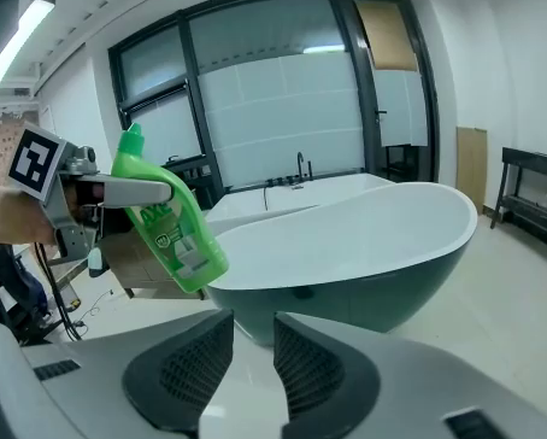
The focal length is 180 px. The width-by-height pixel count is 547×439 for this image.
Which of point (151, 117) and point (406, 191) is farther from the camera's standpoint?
point (151, 117)

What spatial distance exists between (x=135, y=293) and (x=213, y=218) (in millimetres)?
1054

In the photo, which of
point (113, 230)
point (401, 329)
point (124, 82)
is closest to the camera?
point (113, 230)

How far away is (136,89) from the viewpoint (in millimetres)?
1377

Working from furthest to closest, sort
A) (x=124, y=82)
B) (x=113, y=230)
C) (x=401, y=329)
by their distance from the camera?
(x=124, y=82), (x=401, y=329), (x=113, y=230)

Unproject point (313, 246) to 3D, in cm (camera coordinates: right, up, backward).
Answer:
(24.0, -16.0, -106.0)

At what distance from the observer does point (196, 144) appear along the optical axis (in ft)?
5.314

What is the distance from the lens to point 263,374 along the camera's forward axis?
66.9cm

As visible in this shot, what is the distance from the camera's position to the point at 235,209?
1328mm

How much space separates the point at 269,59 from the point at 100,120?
5.587 feet

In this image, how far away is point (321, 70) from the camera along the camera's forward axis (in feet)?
4.613

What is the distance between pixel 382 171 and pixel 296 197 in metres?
1.007

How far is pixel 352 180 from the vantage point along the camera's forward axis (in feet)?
5.282

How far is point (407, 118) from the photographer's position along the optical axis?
1521 mm

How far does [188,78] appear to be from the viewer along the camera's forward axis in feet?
4.366

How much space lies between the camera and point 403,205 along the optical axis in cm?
88.7

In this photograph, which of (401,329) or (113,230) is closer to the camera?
(113,230)

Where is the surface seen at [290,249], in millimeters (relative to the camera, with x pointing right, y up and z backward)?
(103, -173, -1054)

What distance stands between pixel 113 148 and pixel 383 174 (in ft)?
9.093

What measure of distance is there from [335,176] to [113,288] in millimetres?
2472

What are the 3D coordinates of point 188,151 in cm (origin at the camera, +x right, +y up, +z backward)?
(-83.9, 69.0, -164.3)

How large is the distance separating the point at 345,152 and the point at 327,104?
0.492 meters
